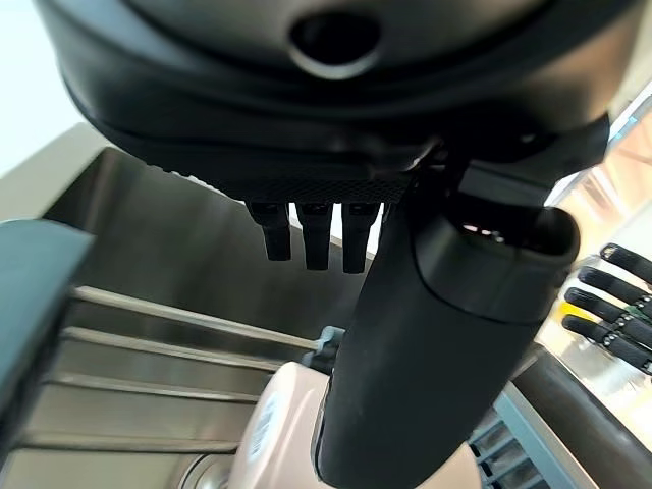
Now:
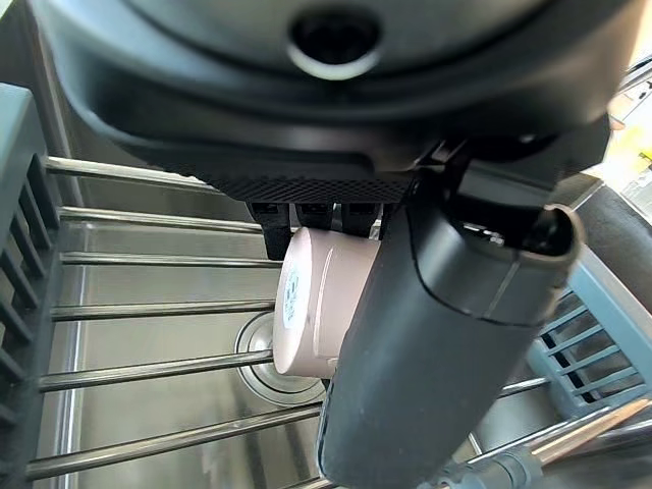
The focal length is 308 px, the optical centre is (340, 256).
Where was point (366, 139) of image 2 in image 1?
on the gripper
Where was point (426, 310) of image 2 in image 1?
on the gripper
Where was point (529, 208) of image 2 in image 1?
on the gripper
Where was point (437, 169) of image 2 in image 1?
on the gripper
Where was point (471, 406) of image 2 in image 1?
on the gripper
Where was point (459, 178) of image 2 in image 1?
on the gripper
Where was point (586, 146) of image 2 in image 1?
on the gripper
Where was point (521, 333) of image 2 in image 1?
on the gripper
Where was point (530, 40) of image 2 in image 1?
on the gripper
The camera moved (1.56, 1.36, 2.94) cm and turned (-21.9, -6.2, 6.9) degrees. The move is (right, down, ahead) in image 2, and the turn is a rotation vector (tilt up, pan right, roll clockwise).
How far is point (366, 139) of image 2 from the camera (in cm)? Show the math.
Match in image 1: it moves with the camera, so can't triangulate
Estimated depth ≈ 5.7 cm
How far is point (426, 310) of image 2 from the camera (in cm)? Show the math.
Match in image 1: it moves with the camera, so can't triangulate
Estimated depth ≈ 7.1 cm
